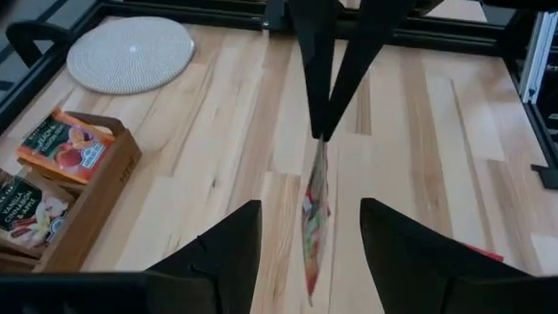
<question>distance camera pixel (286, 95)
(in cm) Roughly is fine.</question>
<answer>About 47 centimetres from the camera.</answer>
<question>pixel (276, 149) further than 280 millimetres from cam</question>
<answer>yes</answer>
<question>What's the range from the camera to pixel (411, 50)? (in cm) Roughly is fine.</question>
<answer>I'd say 54 centimetres.</answer>
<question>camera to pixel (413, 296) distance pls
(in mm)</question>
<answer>The depth is 71 millimetres.</answer>
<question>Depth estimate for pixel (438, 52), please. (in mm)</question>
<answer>It's about 533 millimetres away.</answer>
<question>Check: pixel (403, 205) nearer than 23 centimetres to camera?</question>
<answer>no</answer>
